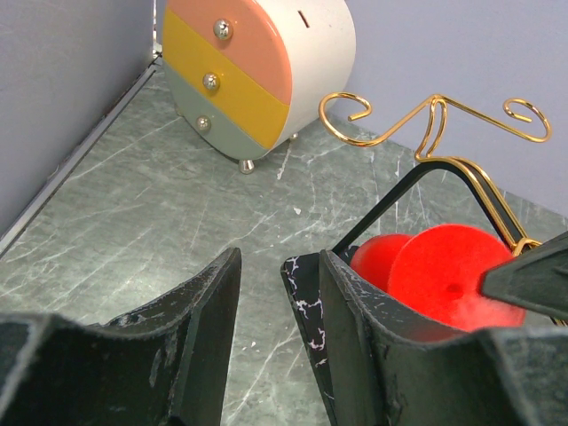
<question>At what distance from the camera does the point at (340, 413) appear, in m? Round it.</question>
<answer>0.11 meters</answer>
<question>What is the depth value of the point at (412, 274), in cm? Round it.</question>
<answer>19 centimeters</answer>
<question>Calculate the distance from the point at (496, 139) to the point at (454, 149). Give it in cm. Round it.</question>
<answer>8 centimeters</answer>
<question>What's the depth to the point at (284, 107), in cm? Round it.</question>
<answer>43 centimeters</answer>
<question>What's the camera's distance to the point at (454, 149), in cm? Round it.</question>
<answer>73 centimeters</answer>
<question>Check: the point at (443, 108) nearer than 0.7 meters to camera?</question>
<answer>Yes</answer>
